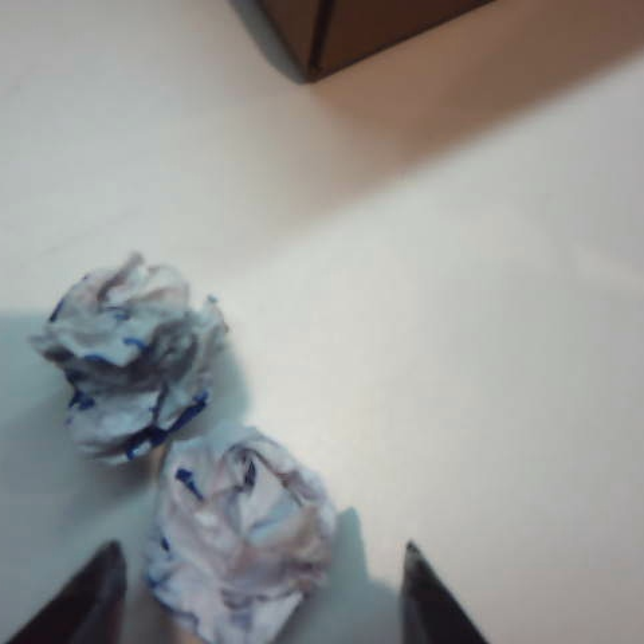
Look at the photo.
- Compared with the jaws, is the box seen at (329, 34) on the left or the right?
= right
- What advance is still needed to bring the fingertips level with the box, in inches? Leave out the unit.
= 3
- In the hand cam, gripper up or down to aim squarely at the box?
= up
